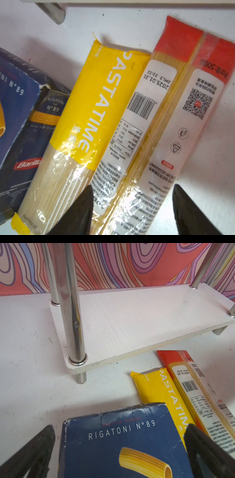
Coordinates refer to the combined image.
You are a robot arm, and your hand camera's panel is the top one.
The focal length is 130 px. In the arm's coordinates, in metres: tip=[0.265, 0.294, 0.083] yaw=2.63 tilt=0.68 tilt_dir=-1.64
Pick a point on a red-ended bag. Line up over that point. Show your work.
Red-ended bag: pixel (163, 122)
Spot straight below the gripper: (142, 175)
Offset right in the image: about 0.022 m
Offset up in the image: about 0.050 m
Image right, in the arm's axes = (cos(yaw), sin(yaw)) = (cos(2.63), sin(2.63)) = (-0.872, 0.490)
Image up, in the arm's axes = (-sin(yaw), cos(yaw)) = (-0.490, -0.872)
Move = offset right * image right + offset up * image up = 0.022 * (-0.872, 0.490) + 0.050 * (-0.490, -0.872) = (-0.044, -0.033) m
Target = tip + move = (0.265, 0.294) + (-0.044, -0.033) = (0.221, 0.261) m
Distance to move = sqrt((-0.044)^2 + (-0.033)^2) = 0.055 m
Lined up already (within 0.02 m)? 0.055 >= 0.02, so no
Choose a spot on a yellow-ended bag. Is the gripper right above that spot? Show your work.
Yellow-ended bag: pixel (92, 111)
Spot straight below the gripper: (142, 175)
Offset right in the image: about -0.061 m
Offset up in the image: about 0.064 m
Image right, in the arm's axes = (cos(yaw), sin(yaw)) = (cos(2.63), sin(2.63)) = (-0.872, 0.490)
Image up, in the arm's axes = (-sin(yaw), cos(yaw)) = (-0.490, -0.872)
Move = offset right * image right + offset up * image up = -0.061 * (-0.872, 0.490) + 0.064 * (-0.490, -0.872) = (0.022, -0.086) m
Target = tip + move = (0.265, 0.294) + (0.022, -0.086) = (0.287, 0.208) m
Distance to move = sqrt(0.022^2 + (-0.086)^2) = 0.089 m
Lined up (within 0.02 m)? 0.089 >= 0.02, so no
